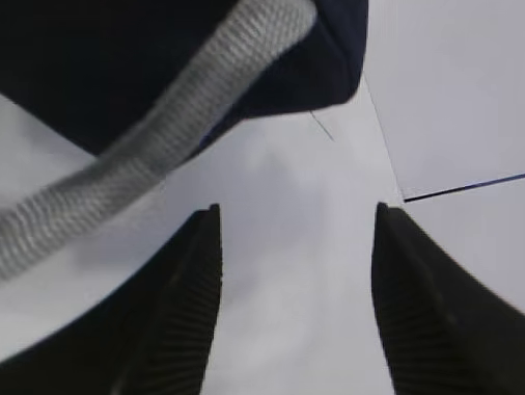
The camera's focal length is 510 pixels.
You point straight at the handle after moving 4 centimetres to the left and 1 centimetre up.
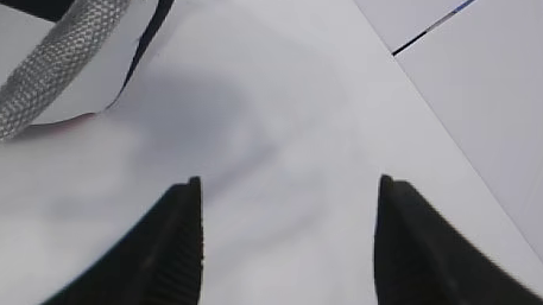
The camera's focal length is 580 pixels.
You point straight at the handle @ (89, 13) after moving 6 centimetres to the left and 2 centimetres up.
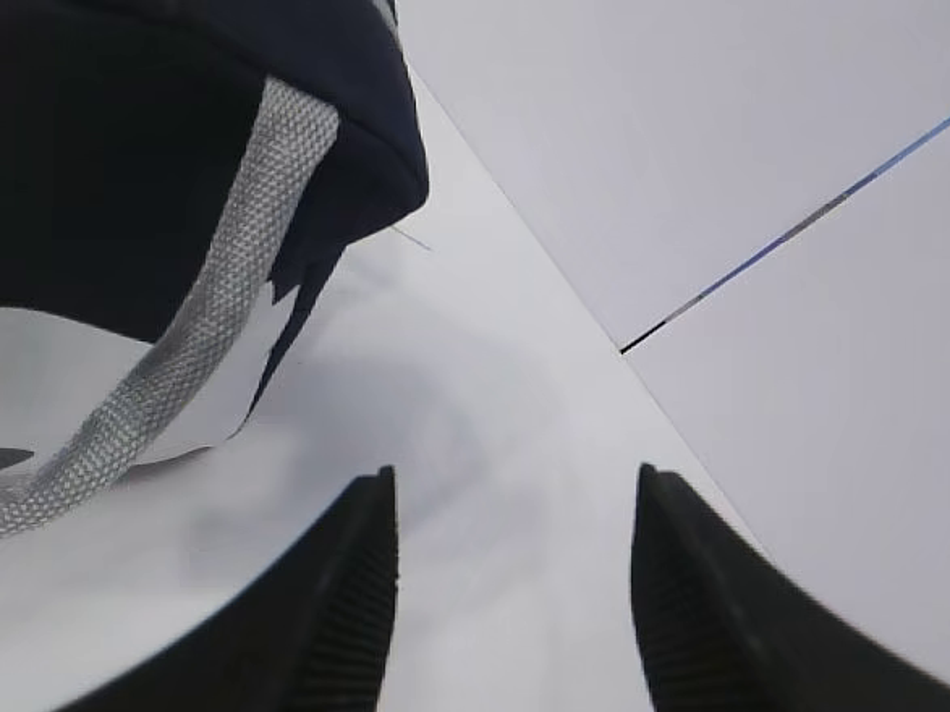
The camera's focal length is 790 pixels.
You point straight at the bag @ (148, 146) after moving 8 centimetres to the left and 4 centimetres up.
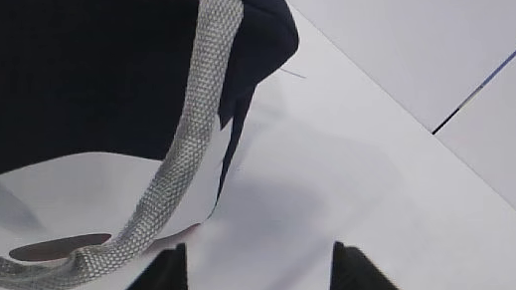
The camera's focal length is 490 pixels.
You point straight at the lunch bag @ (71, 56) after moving 7 centimetres to the left and 4 centimetres up.
